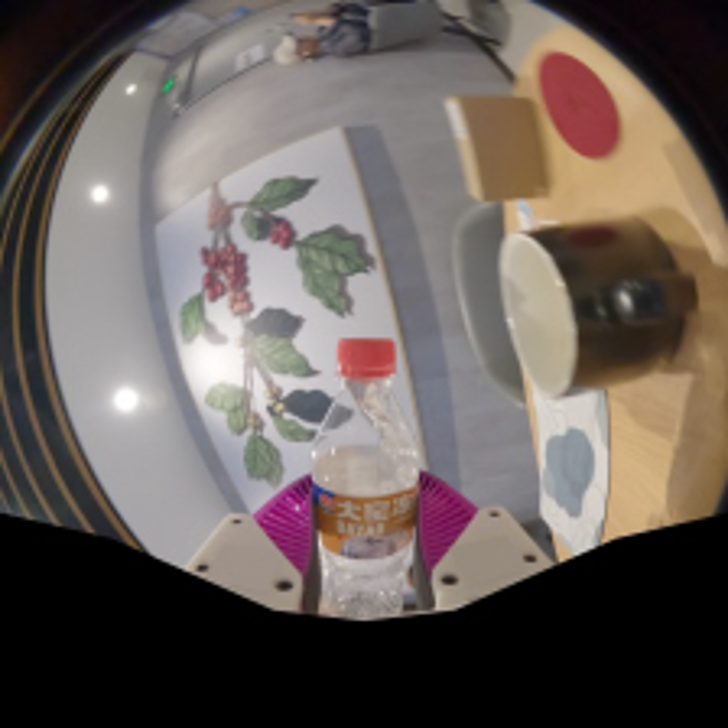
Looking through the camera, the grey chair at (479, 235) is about 78.4 centimeters away.
